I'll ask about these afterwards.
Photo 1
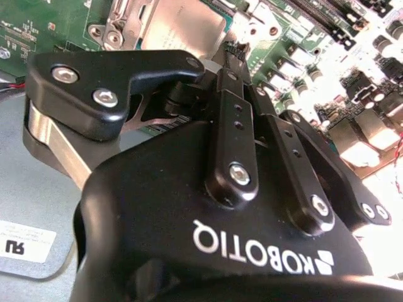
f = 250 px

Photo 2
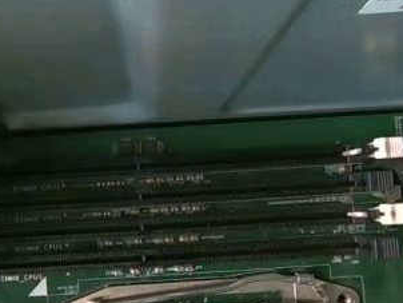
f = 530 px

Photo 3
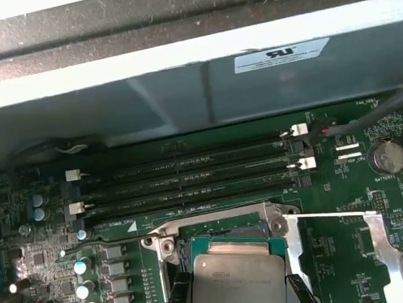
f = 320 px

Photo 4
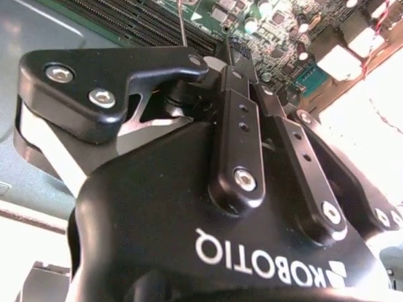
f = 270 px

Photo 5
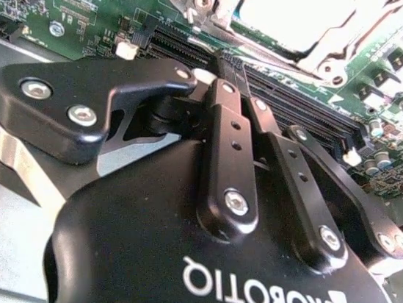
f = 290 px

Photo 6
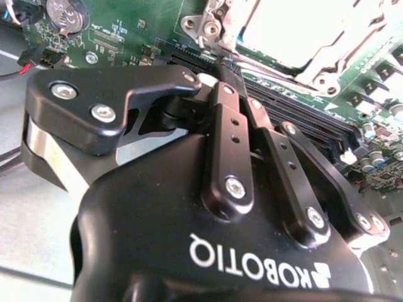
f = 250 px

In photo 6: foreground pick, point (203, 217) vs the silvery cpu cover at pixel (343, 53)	Point (203, 217).
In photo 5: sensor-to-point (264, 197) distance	3.6 inches.
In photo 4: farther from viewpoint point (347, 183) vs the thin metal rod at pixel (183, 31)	The thin metal rod at pixel (183, 31).
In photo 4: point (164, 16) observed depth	7.0 inches.
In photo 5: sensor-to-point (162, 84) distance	4.5 inches.
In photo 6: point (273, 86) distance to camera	6.8 inches.
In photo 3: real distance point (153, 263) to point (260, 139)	4.1 inches.
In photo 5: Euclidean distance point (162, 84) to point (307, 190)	2.6 inches.
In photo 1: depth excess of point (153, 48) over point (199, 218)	3.2 inches.
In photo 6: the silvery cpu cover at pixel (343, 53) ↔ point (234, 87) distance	2.6 inches.
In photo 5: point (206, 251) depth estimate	2.7 inches.
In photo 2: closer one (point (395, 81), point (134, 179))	Point (395, 81).
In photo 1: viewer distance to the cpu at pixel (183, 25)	5.5 inches.
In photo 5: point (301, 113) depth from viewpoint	7.7 inches.
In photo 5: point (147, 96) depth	4.5 inches.
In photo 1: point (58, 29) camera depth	5.6 inches.
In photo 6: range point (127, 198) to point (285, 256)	1.9 inches.
